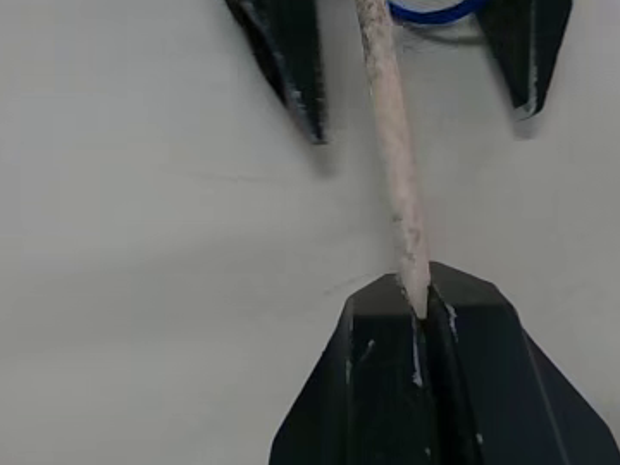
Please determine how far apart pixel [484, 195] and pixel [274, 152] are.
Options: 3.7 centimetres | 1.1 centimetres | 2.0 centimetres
3.7 centimetres

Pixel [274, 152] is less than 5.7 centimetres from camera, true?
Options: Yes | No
No

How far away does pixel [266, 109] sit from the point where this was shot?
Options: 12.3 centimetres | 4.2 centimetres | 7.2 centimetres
12.3 centimetres

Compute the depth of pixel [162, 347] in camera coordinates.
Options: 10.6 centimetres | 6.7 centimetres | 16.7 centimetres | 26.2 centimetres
10.6 centimetres

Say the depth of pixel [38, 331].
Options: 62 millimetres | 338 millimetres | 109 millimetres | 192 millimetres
109 millimetres

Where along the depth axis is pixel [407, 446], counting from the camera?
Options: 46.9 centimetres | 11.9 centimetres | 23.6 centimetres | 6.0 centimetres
6.0 centimetres

